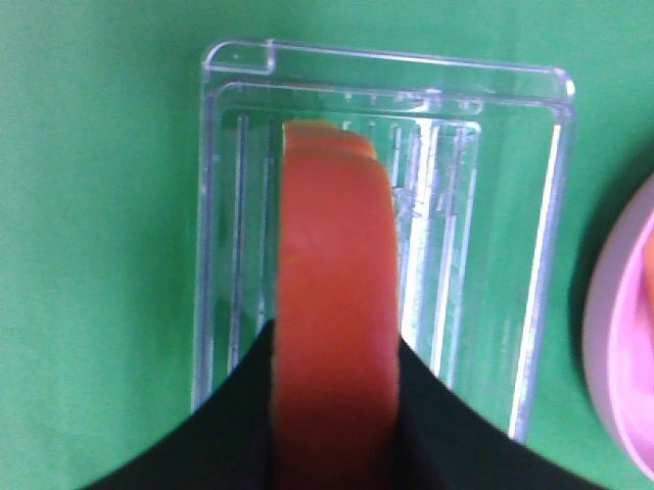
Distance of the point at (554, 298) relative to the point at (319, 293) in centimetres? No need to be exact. 23 centimeters.
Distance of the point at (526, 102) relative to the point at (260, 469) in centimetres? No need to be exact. 22 centimeters.
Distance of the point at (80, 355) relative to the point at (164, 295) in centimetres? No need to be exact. 4 centimeters.
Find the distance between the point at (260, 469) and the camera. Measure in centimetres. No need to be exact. 7 centimeters.
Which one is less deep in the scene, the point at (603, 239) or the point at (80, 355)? The point at (80, 355).
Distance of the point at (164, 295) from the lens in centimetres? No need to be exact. 21 centimeters.
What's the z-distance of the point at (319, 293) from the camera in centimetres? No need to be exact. 7 centimeters.
